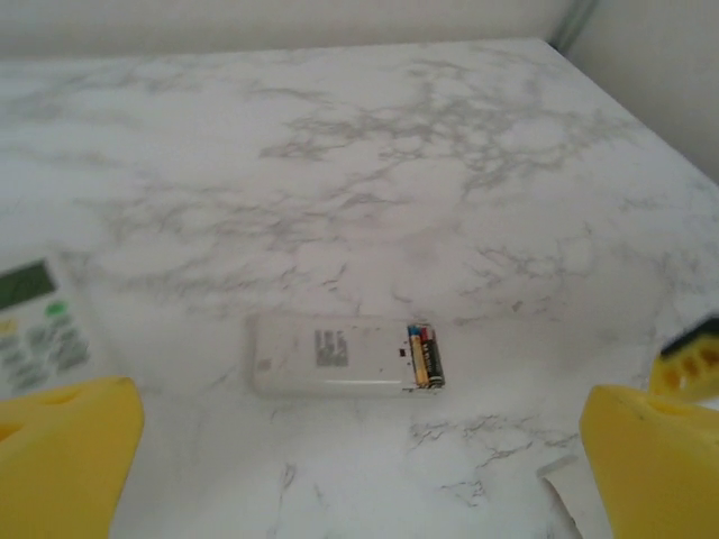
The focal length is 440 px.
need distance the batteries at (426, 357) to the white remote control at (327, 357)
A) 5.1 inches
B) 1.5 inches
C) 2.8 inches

C) 2.8 inches

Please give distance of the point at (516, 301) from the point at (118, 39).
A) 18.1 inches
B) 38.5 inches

A) 18.1 inches

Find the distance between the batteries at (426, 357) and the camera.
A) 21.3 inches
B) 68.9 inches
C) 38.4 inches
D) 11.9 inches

D) 11.9 inches

